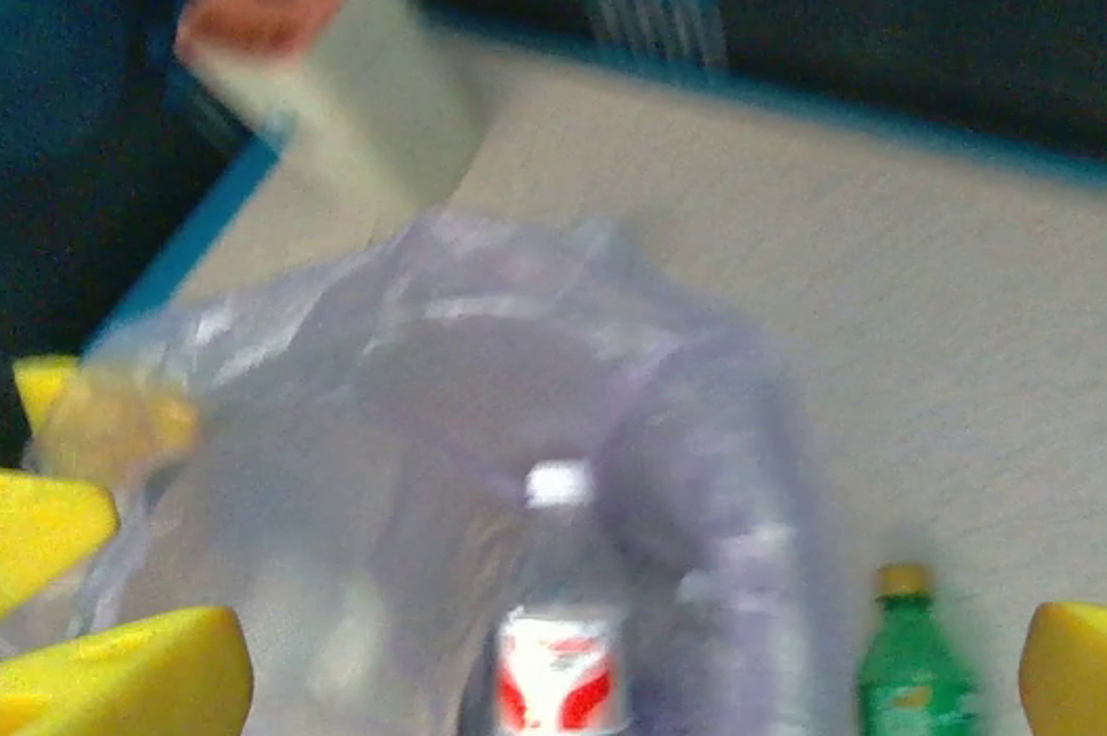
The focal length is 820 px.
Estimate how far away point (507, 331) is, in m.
0.291
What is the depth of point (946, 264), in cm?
56.3
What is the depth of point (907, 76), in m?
0.593
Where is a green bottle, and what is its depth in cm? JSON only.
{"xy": [915, 711], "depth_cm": 40.0}
